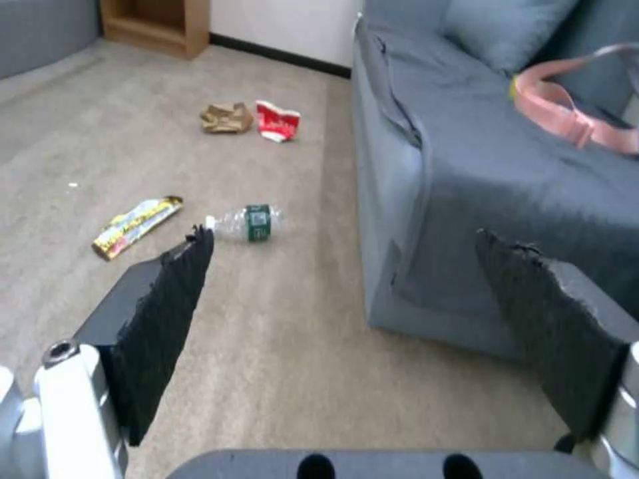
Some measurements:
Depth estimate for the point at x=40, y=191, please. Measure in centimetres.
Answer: 77 centimetres
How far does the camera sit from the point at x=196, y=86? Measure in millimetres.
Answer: 1378 millimetres
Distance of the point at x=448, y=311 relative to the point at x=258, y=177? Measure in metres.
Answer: 0.65 metres
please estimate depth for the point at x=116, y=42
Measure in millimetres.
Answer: 1548 millimetres
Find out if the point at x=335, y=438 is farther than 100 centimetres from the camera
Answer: nope
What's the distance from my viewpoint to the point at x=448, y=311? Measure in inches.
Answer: 22 inches
